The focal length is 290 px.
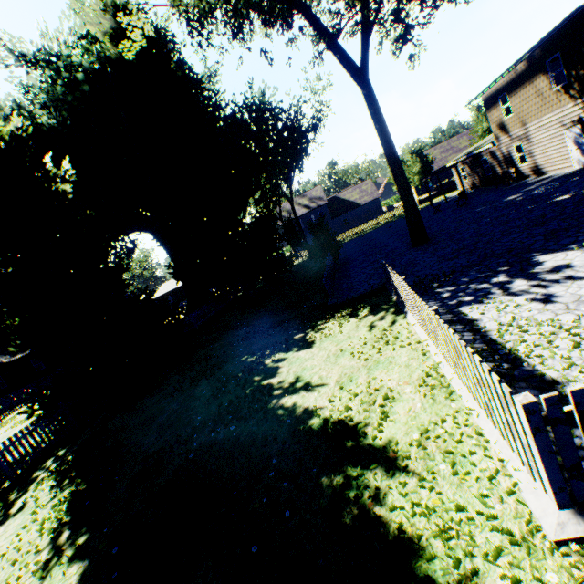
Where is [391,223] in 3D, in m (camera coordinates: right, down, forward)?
(11.80, -8.21, 34.81)

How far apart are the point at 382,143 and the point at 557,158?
11.6 metres

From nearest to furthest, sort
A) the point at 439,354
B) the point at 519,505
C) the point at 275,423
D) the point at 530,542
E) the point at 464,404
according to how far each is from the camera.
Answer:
the point at 530,542 < the point at 519,505 < the point at 464,404 < the point at 439,354 < the point at 275,423

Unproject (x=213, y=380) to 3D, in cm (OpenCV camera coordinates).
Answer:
(-283, 316, 1048)

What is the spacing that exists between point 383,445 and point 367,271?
40.5 ft

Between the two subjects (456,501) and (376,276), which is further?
(376,276)

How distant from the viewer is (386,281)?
39.4ft

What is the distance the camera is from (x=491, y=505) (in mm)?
3016

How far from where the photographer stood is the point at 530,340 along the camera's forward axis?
198 inches

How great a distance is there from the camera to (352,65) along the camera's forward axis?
1521 centimetres

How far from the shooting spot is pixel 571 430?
3.34 metres

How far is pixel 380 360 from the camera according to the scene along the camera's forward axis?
663 cm

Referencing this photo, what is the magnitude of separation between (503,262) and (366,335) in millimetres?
4764

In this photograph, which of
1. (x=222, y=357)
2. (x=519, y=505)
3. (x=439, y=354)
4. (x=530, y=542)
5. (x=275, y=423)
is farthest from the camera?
(x=222, y=357)

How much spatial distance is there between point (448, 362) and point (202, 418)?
248 inches

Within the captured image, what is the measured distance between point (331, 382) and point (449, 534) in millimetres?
3865

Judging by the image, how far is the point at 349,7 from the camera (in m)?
13.4

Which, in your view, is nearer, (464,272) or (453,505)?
(453,505)

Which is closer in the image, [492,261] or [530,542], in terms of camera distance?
[530,542]

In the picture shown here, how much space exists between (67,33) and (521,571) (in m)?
49.2

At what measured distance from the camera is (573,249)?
24.7 ft

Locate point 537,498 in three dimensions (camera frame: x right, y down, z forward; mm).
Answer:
(2321, 1958, 2766)

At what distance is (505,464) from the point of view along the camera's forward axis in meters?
3.29
